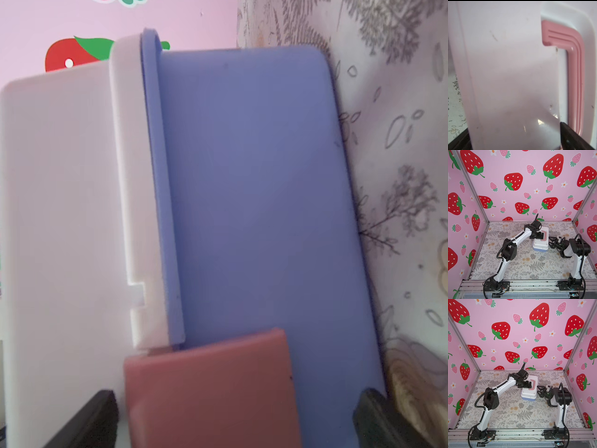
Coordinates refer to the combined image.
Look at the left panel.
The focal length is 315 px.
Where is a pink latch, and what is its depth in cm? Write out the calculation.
Position in the image: (212, 423)
Opposite edges: (131, 447), (298, 421)
Apparent span = sqrt((298 - 131)^2 + (447 - 421)^2) = 169 px
Physical span ≈ 4.8 cm
Distance = focal length * physical span / apparent span = 315 * 4.8 / 169 = 8.9 cm
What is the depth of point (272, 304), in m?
0.101
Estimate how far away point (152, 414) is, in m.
0.087
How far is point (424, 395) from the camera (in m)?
0.090
